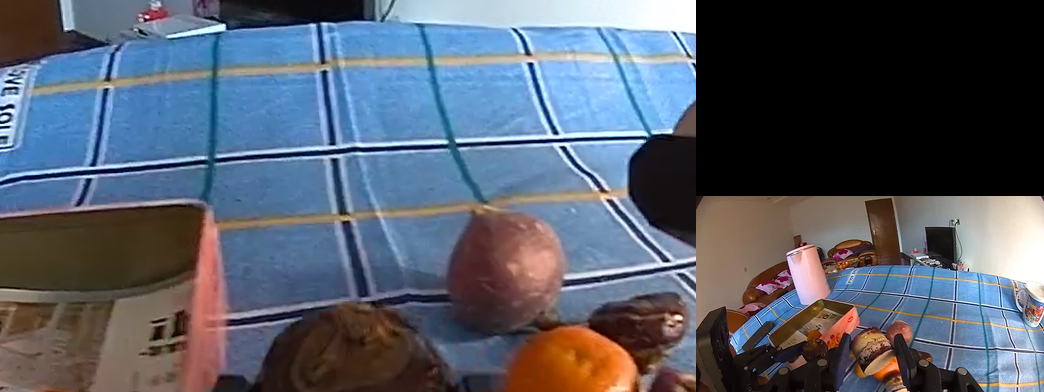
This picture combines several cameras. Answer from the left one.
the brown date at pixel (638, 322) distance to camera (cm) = 22
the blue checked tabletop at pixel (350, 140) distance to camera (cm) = 42
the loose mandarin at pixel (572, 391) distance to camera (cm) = 19
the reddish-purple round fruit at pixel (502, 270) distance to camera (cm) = 24
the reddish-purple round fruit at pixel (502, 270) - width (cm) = 5
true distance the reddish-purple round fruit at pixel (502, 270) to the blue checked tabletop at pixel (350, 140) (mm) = 202
